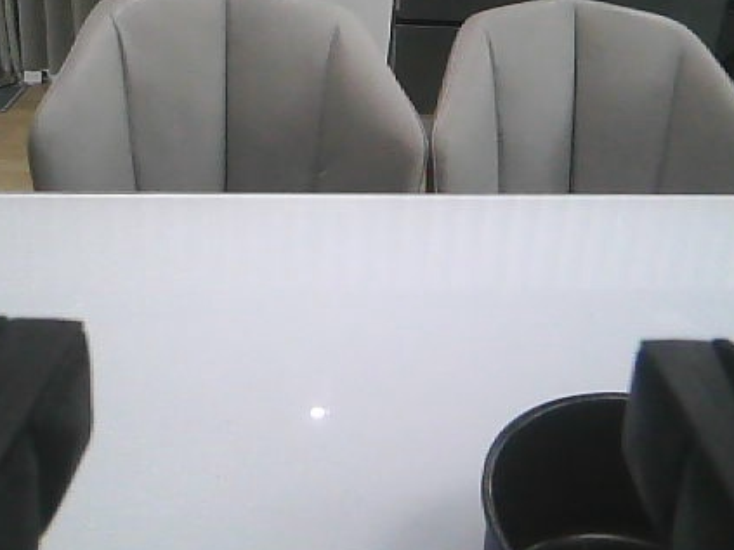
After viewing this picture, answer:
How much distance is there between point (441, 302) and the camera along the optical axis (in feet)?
2.312

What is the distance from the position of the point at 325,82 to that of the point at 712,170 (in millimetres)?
550

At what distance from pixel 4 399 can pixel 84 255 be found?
671 mm

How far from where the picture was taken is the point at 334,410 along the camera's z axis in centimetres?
56.4

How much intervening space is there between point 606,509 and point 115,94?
79.6cm

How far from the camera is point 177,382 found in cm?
57.9

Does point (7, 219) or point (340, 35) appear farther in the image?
point (340, 35)

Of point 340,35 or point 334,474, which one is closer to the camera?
point 334,474

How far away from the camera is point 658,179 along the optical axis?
122.3 centimetres

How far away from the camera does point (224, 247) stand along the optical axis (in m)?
0.766

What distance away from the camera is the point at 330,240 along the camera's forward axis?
2.603ft

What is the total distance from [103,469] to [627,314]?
16.80 inches

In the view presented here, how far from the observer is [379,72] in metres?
1.102

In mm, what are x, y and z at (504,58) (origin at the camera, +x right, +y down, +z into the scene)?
(193, -304, 1171)

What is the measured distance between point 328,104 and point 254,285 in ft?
1.534

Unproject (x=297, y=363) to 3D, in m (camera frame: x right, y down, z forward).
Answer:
(-0.049, 0.062, 0.610)

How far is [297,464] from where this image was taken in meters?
0.514

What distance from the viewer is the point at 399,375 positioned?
0.606 metres

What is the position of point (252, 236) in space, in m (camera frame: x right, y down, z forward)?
(-0.106, -0.035, 0.788)

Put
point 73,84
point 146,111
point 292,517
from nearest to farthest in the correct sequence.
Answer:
point 292,517, point 73,84, point 146,111

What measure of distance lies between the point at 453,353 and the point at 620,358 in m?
0.126

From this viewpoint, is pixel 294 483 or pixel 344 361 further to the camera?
pixel 344 361

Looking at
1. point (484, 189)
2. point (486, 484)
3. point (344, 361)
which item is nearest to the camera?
point (486, 484)
